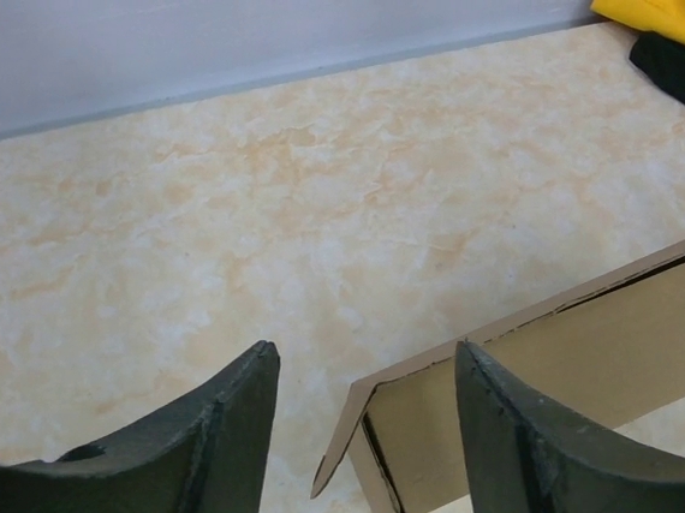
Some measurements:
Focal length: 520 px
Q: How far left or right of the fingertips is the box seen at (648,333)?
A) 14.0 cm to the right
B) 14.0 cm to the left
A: A
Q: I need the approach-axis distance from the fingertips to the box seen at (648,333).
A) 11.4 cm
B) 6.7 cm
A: B
